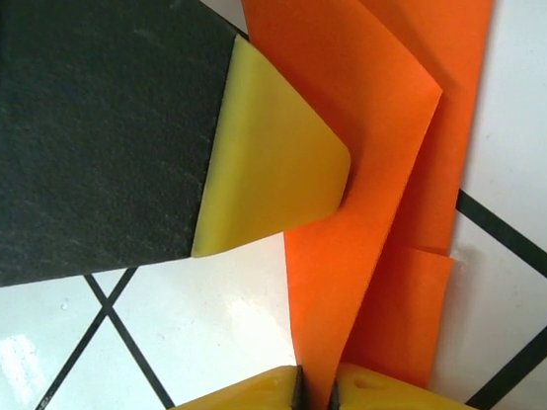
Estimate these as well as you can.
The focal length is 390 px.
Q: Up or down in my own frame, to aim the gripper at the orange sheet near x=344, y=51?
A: up
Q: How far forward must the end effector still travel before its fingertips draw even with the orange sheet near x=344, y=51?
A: 4.2 centimeters
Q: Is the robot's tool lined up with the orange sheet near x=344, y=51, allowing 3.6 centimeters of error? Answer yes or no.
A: no
